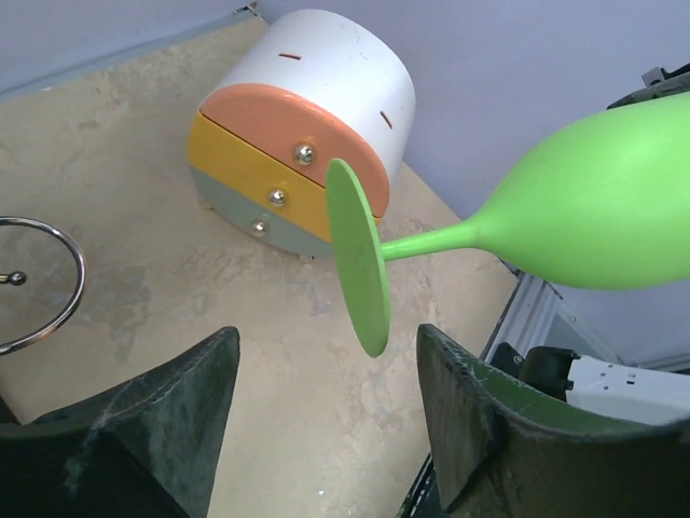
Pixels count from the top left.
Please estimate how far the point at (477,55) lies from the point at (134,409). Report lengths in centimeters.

Approximately 71.3 cm.

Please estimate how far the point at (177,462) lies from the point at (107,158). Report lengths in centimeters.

Approximately 55.4 cm.

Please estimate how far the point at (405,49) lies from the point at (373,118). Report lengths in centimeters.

Approximately 36.7 cm.

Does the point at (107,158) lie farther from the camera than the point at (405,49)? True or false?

False.

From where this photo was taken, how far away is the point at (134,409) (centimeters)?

Approximately 7.6 cm.

